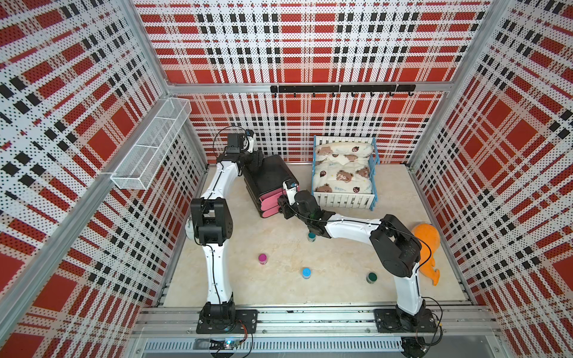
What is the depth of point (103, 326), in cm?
63.0
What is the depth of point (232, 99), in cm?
98.1
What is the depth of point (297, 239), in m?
0.948
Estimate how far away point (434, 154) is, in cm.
108.4
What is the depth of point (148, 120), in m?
0.791
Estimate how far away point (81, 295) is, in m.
0.569
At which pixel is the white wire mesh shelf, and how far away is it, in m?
(138, 169), 0.708 m
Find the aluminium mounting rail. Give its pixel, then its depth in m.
(177, 321), 0.769 m
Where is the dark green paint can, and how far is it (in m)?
(372, 278), 0.818 m
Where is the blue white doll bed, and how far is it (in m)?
(345, 169), 1.085 m
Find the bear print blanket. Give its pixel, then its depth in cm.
(340, 166), 110.3 cm
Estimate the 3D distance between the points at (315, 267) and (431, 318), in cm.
42.9
